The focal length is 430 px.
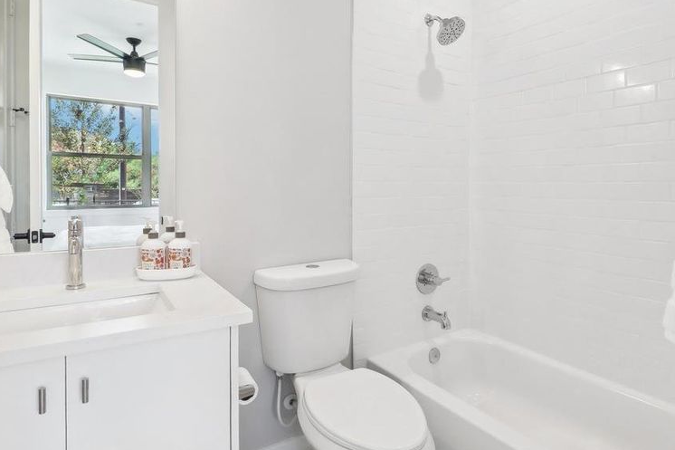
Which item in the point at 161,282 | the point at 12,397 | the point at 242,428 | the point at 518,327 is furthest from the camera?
the point at 518,327

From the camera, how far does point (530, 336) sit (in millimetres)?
2091

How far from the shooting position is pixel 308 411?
1444 mm

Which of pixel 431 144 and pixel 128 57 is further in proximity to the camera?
pixel 431 144

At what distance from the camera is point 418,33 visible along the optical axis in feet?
6.92

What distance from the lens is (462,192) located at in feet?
7.63

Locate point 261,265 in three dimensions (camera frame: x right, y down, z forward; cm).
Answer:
(-31, 17, 180)

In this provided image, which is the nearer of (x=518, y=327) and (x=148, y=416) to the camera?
(x=148, y=416)

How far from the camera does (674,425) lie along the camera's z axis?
153 cm

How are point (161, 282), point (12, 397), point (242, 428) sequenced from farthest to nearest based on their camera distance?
point (242, 428) → point (161, 282) → point (12, 397)

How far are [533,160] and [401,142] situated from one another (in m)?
0.64

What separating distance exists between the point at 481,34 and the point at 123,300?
2.09 metres

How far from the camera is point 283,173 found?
1.82m

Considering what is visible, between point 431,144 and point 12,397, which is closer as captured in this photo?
point 12,397

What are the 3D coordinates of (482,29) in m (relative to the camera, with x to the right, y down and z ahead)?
(0.77, -1.04, 2.24)

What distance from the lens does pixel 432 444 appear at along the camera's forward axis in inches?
52.7

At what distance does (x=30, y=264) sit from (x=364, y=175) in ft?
4.25

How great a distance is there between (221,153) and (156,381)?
896mm

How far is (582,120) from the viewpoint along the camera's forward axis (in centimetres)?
182

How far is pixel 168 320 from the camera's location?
1.07m

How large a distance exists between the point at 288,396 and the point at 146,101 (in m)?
1.30

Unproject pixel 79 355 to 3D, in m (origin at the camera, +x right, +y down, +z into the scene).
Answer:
(-0.56, 0.28, 0.98)

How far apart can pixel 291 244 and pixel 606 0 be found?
5.43ft
